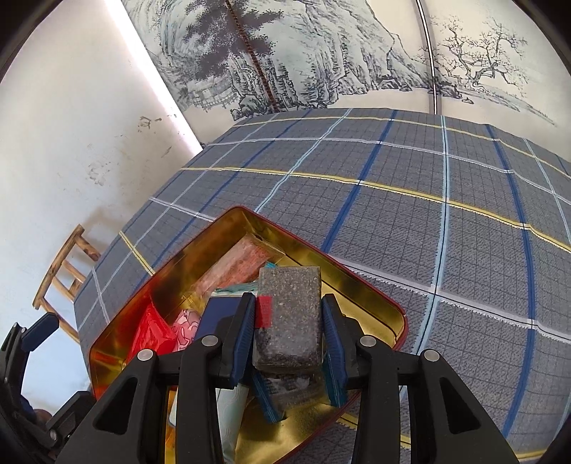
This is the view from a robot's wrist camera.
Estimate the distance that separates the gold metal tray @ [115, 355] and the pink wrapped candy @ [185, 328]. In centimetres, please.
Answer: roughly 12.5 cm
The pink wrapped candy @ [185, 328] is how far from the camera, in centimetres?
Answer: roughly 15.2 cm
